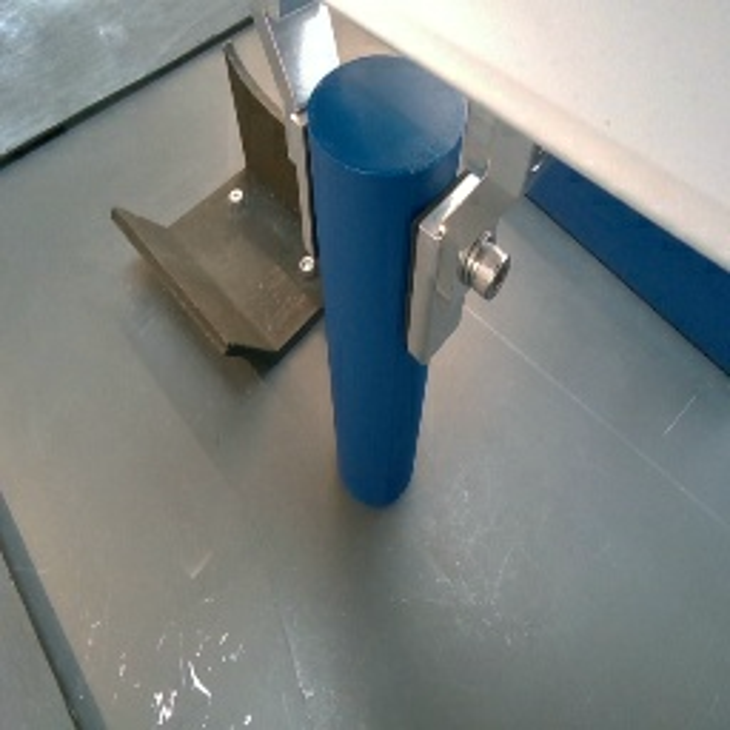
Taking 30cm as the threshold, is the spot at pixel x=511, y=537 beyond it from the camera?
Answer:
no
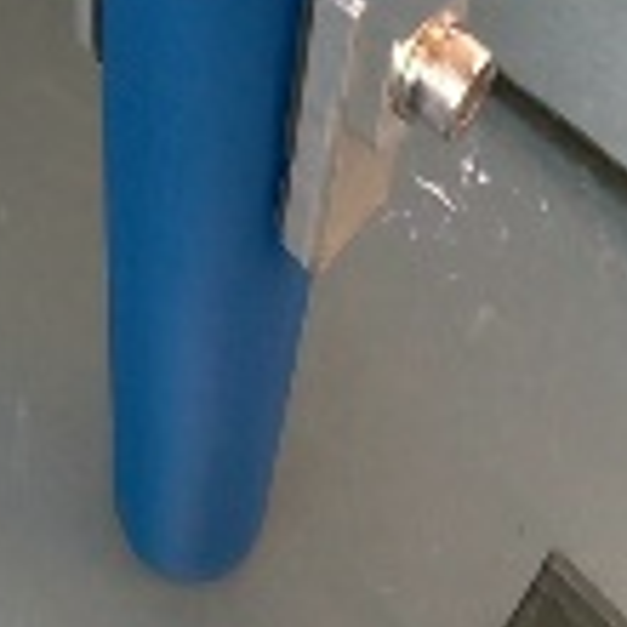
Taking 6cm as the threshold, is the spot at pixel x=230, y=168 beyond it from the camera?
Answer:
yes
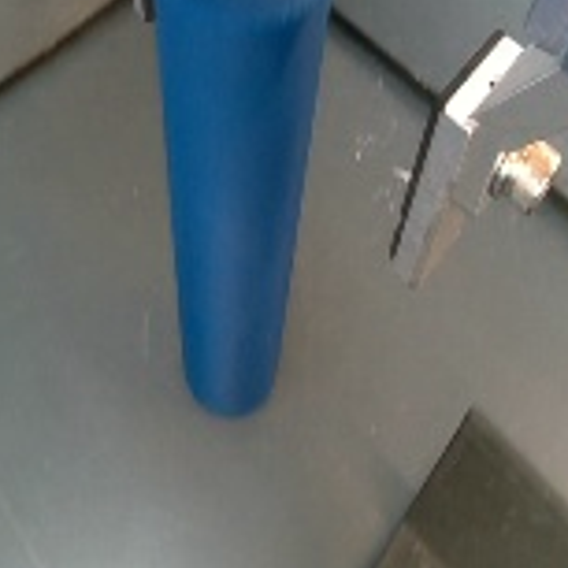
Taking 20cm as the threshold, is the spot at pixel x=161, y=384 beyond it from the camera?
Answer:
yes
